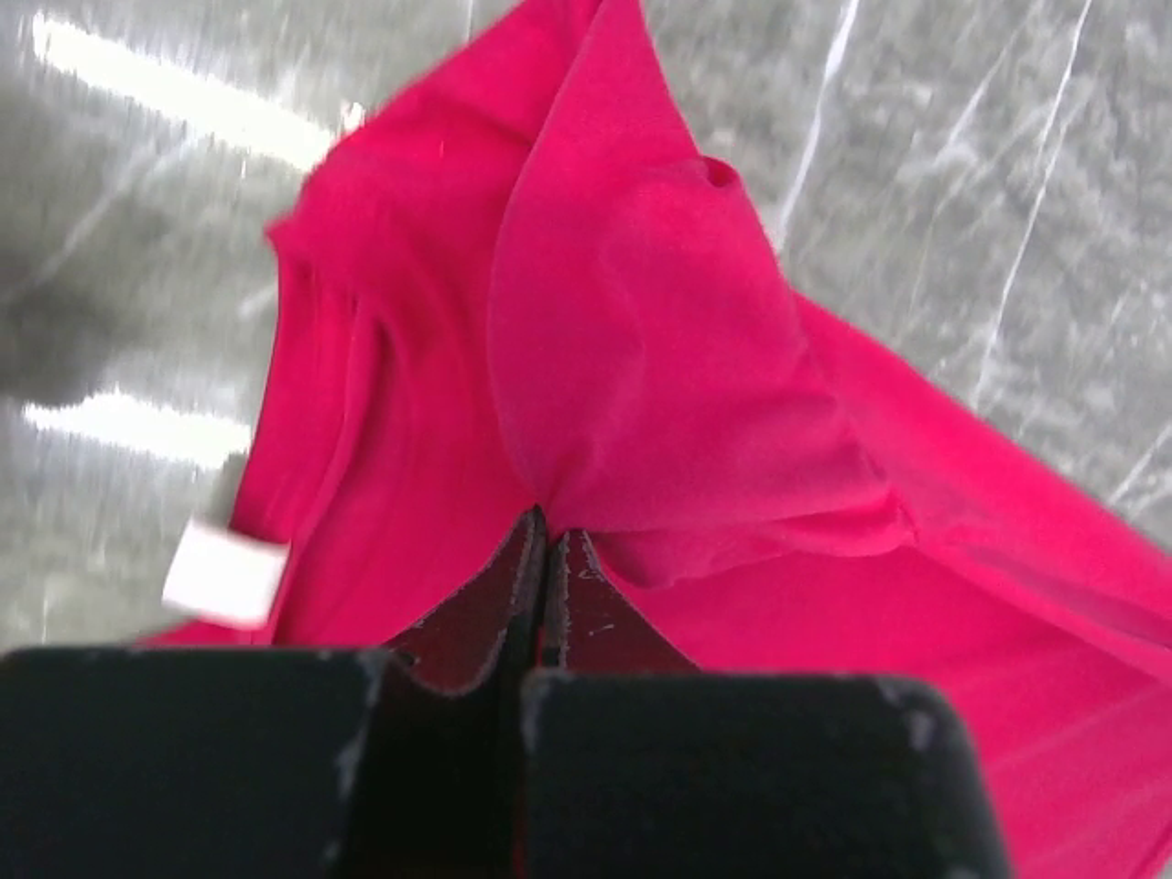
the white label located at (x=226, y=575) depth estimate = 20.3cm
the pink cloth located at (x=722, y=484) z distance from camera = 23.5cm
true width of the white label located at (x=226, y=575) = 3.0cm
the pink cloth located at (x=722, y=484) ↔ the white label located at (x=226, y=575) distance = 15.3cm
